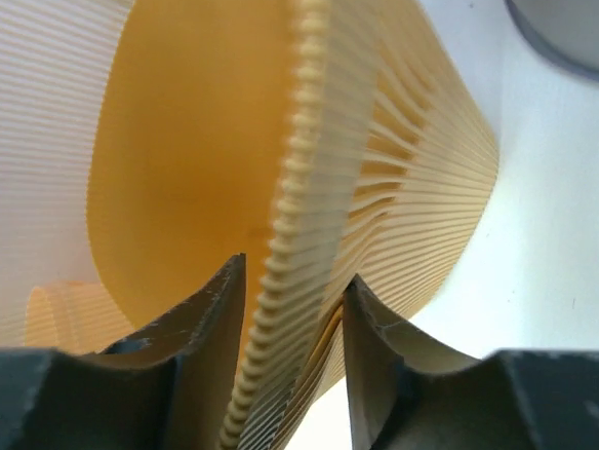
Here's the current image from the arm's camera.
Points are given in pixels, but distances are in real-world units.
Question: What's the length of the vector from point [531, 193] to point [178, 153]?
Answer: Around 246 mm.

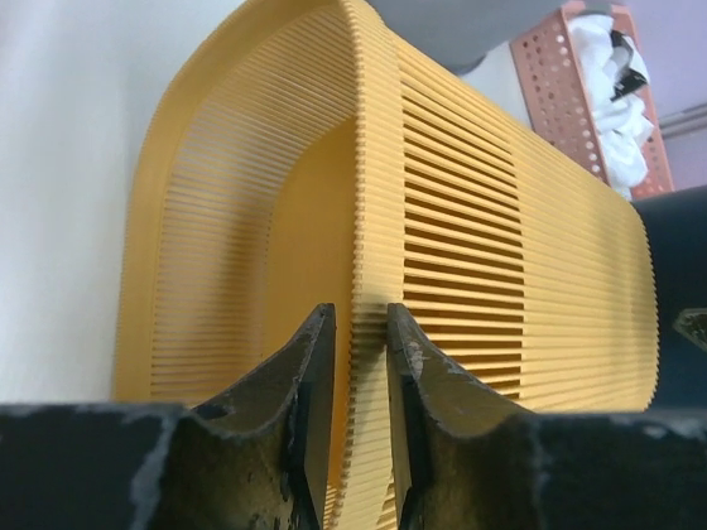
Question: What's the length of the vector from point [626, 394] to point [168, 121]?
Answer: Around 305 mm.

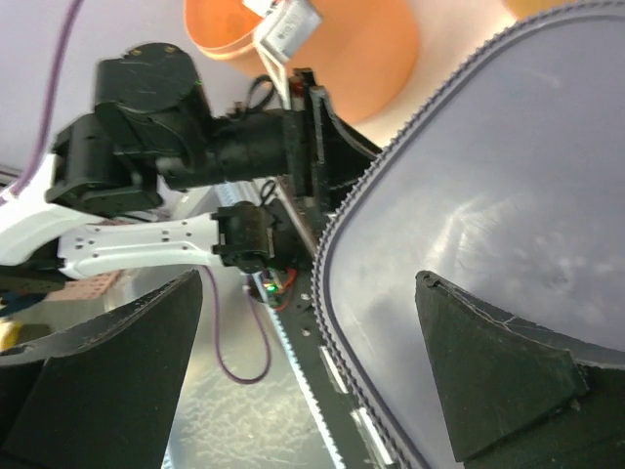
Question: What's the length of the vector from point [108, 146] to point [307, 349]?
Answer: Around 386 mm.

